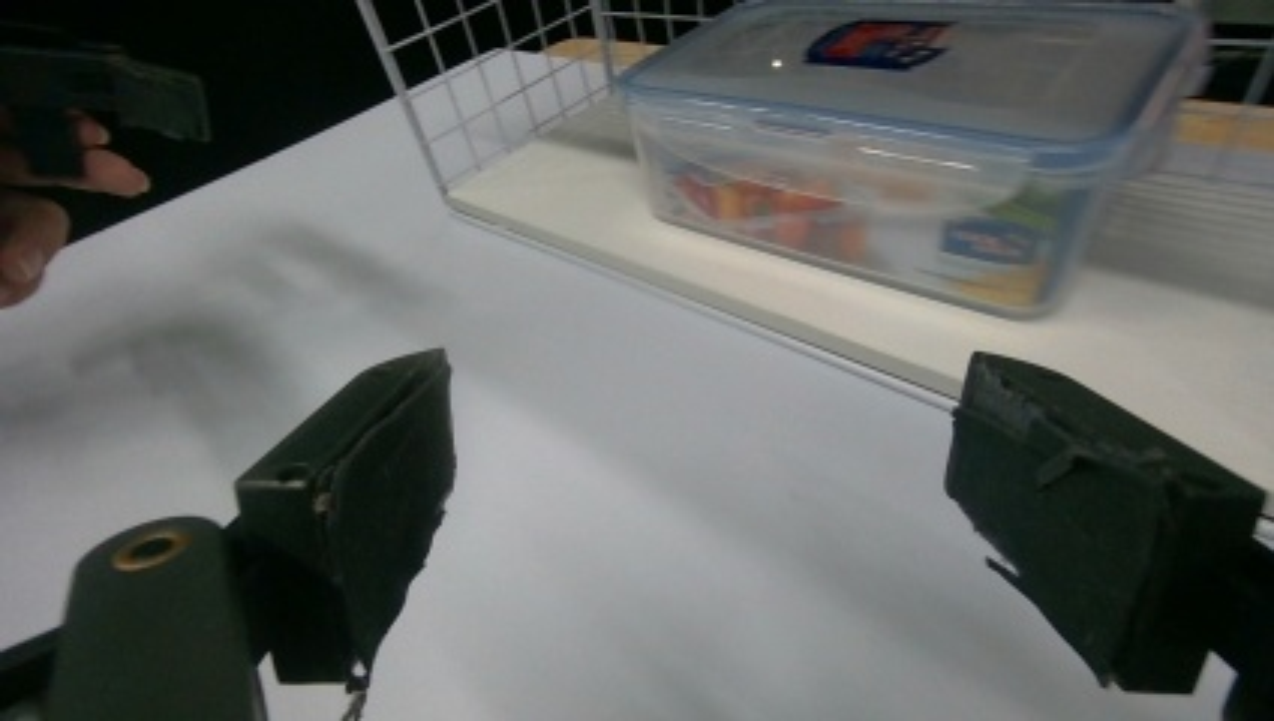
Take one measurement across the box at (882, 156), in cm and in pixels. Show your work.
Real size ~ 18.5 cm
Opposite edges: (640, 154), (1151, 160)
Apparent size = sqrt((1151 - 640)**2 + (160 - 154)**2) = 511 px
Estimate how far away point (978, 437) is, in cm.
8.7
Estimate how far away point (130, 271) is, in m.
0.412
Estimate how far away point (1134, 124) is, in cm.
18.6
